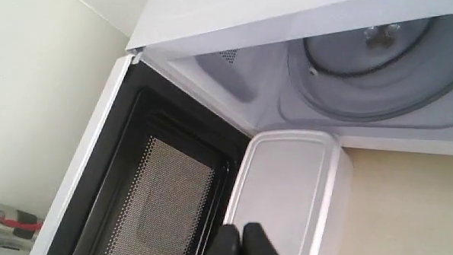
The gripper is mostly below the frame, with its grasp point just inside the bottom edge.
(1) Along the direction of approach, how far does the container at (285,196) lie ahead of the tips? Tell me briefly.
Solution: Something like 29.2 cm.
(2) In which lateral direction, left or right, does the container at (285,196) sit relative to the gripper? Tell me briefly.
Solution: Right.
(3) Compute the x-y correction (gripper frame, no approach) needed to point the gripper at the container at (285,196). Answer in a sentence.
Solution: Move 5.5 cm right and 13.3 cm down.
